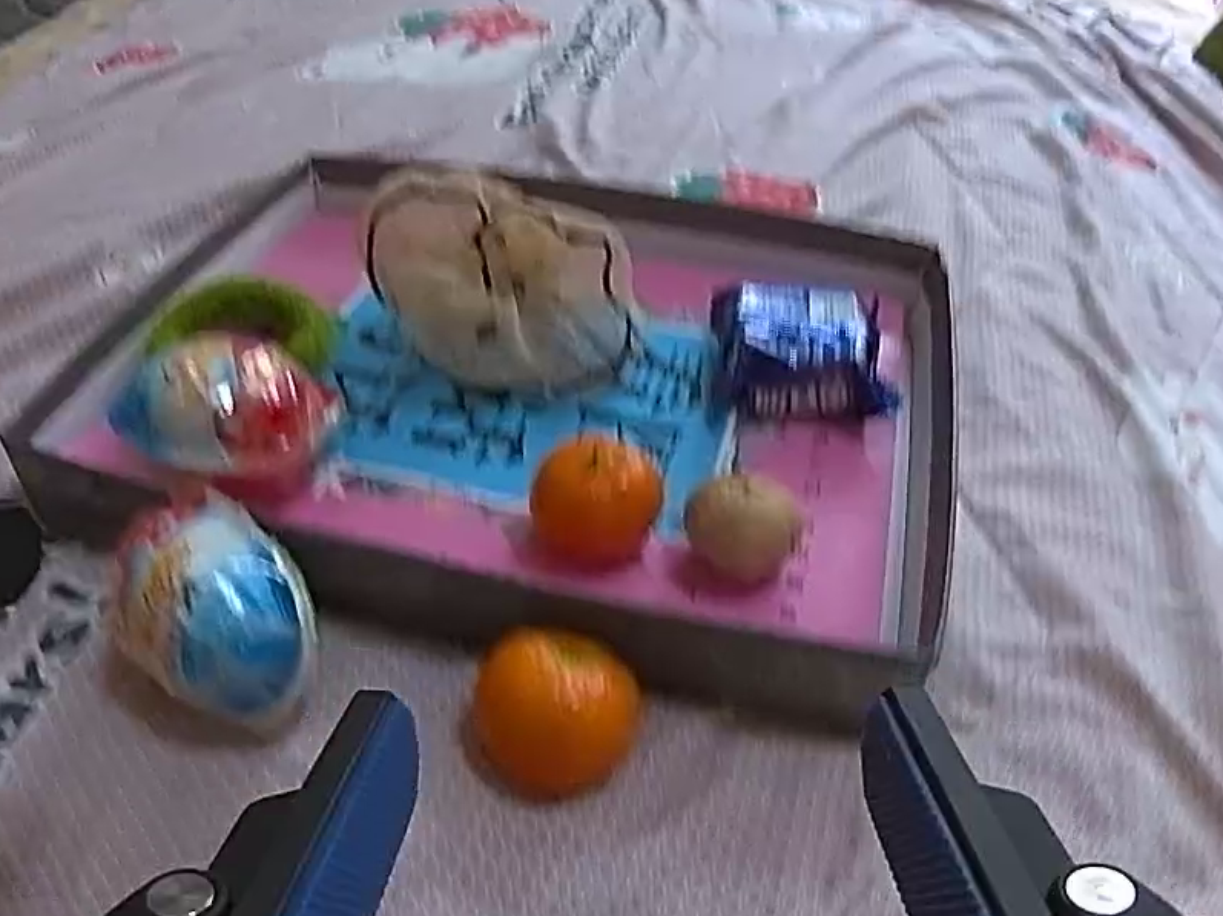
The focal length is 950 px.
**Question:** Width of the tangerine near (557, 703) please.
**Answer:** ~4.0 centimeters

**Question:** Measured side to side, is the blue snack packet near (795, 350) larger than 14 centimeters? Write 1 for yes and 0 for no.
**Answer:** 0

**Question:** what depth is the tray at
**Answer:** ~22.5 centimeters

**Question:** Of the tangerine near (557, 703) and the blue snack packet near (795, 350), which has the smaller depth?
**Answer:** the tangerine

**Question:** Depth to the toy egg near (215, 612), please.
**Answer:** ~20.2 centimeters

